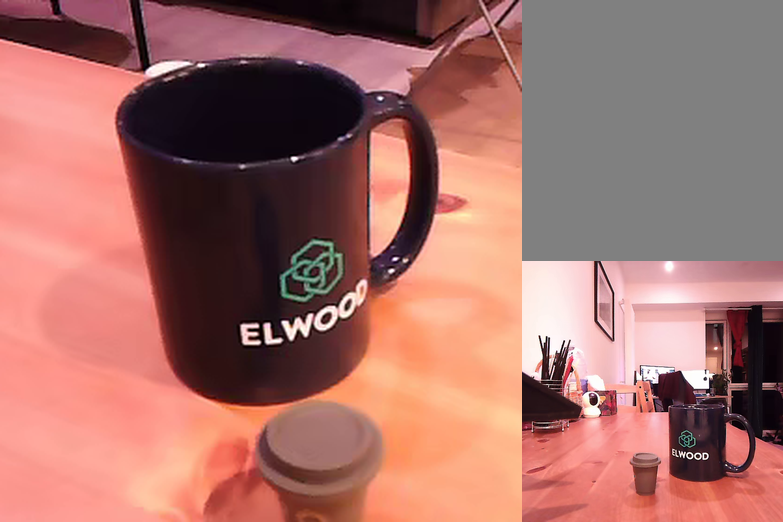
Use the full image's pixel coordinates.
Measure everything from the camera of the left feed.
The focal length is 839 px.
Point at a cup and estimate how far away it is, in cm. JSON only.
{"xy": [260, 219], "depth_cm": 25.5}
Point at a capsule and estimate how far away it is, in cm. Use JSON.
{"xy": [319, 478], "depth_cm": 22.9}
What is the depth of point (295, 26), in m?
2.719
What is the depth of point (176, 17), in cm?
280.3
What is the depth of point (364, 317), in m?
0.314
